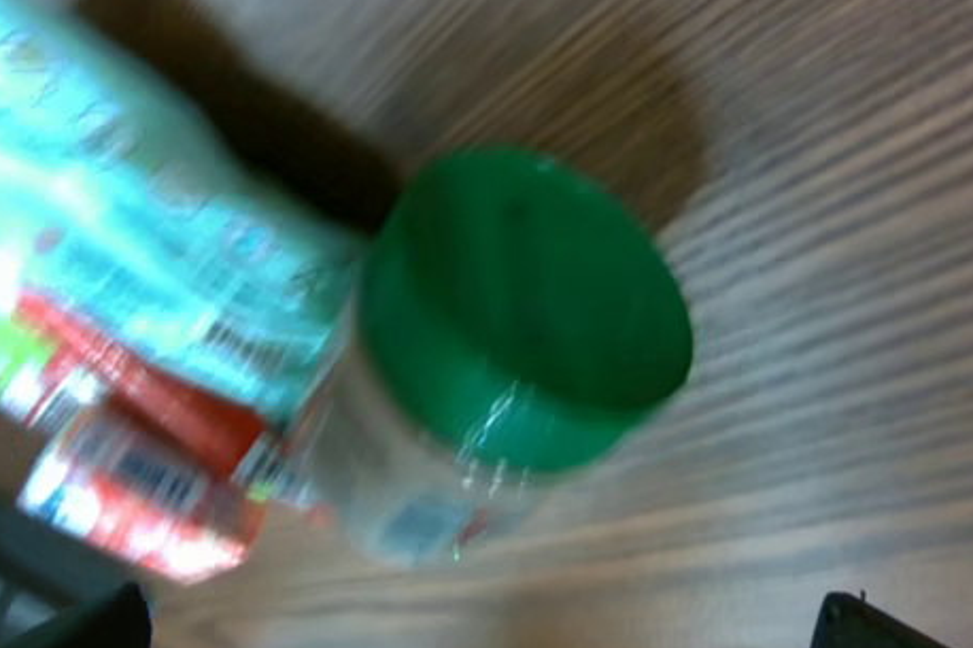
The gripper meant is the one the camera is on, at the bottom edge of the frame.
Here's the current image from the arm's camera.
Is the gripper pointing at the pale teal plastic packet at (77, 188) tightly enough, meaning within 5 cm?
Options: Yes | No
No
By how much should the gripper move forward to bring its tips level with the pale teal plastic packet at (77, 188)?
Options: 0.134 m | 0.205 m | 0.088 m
0.088 m
